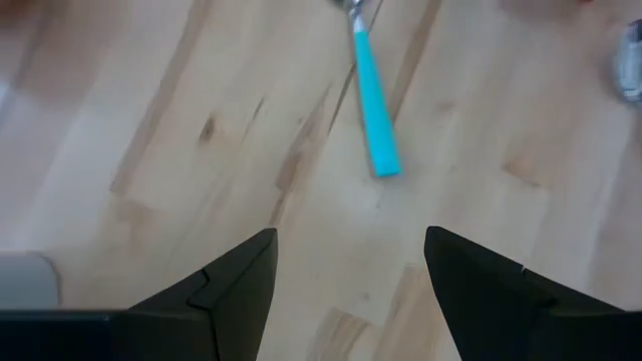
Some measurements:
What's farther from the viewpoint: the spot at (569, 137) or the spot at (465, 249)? The spot at (569, 137)
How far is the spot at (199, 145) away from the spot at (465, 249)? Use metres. Roughly 0.204 meters
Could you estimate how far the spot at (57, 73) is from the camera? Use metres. Roughly 0.237 meters
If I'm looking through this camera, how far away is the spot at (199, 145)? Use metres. Roughly 0.237 meters
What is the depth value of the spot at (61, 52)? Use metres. Roughly 0.238 meters
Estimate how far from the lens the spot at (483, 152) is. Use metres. Roughly 0.248 meters
